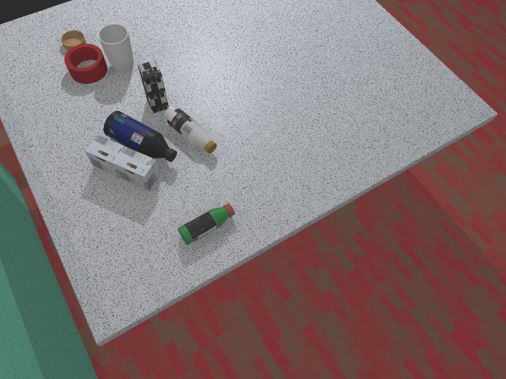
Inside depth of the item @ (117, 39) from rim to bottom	10.5 centimeters
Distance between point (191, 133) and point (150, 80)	15.8 centimeters
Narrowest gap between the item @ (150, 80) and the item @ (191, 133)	3.3 centimeters
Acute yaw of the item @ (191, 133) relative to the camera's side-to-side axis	43 deg
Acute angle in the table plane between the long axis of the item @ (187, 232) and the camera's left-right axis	33 deg
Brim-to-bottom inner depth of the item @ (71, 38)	1.8 centimeters
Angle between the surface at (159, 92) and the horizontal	90 deg
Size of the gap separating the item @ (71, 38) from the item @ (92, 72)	2.8 centimeters
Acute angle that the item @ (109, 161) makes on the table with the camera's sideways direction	25 deg
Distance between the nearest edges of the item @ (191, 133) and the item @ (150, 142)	4.0 centimeters
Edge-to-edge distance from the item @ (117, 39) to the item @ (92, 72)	0.8 centimeters
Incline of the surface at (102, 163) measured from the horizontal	90 deg
